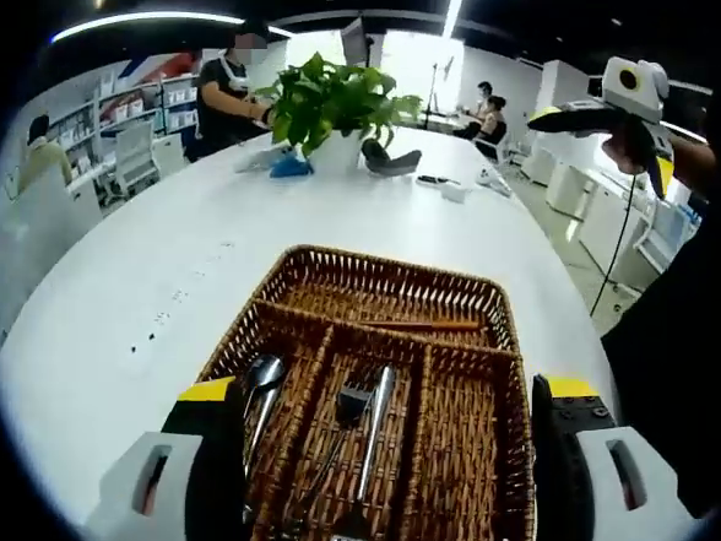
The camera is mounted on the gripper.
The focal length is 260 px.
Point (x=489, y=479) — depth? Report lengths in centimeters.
It's about 14cm away.

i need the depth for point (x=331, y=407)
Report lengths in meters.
About 0.19m.

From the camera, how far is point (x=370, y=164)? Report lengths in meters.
Somewhere near 0.66m.

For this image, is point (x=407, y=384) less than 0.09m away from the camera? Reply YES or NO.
NO

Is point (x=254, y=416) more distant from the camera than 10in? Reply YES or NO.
NO

